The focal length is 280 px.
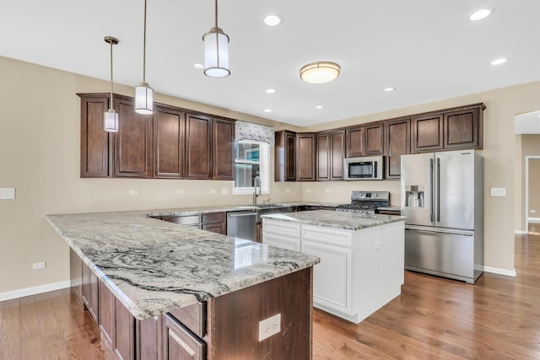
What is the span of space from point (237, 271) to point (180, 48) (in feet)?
8.17

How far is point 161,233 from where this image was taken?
2039mm

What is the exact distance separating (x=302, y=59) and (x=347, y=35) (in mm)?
598

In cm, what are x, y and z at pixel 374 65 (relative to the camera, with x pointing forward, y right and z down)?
(316, 119, -131)

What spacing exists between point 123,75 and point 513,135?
206 inches

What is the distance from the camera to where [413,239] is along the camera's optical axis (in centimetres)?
411

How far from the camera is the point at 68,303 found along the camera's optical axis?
2965 millimetres

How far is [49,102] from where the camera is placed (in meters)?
3.29

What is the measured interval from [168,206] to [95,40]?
2.39 m

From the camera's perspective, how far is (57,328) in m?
2.44

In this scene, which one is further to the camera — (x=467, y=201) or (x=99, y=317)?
(x=467, y=201)

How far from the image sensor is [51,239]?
130 inches

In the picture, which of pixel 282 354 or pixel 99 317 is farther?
pixel 99 317

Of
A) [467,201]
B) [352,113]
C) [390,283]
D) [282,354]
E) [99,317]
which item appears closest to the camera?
[282,354]

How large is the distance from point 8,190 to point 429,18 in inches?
177

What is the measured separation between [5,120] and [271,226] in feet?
10.3

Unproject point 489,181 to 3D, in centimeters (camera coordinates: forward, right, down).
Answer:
(403, 319, 2)

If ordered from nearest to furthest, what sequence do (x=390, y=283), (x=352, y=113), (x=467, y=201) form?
(x=390, y=283)
(x=467, y=201)
(x=352, y=113)

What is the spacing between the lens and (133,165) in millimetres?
3697

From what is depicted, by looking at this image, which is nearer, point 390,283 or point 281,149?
point 390,283

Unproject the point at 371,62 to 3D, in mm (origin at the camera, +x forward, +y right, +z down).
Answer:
(3102, 1134, -1308)

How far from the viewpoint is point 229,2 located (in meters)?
2.09

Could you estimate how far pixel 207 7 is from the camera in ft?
7.02
